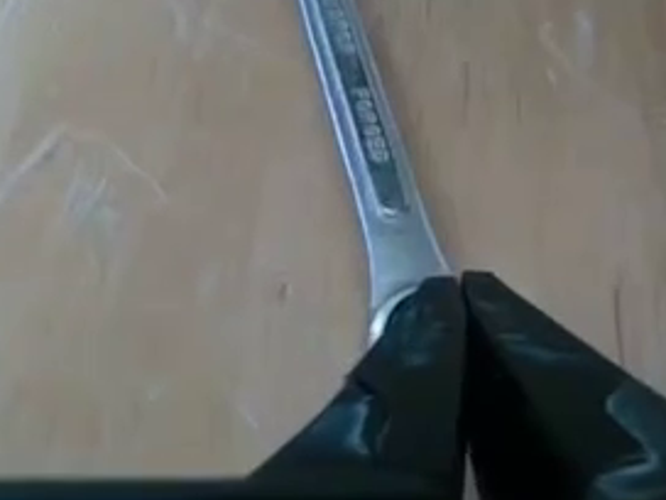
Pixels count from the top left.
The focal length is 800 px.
* **Euclidean the spot at pixel (517, 50)–the silver wrench at pixel (348, 91) (millimetres):** 33
* **the silver wrench at pixel (348, 91) camera range (millimetres):** 135
* **depth reading for the spot at pixel (321, 111) (millimetres):** 136
* **sensor-to-spot at pixel (253, 366) distance (millimetres):** 116
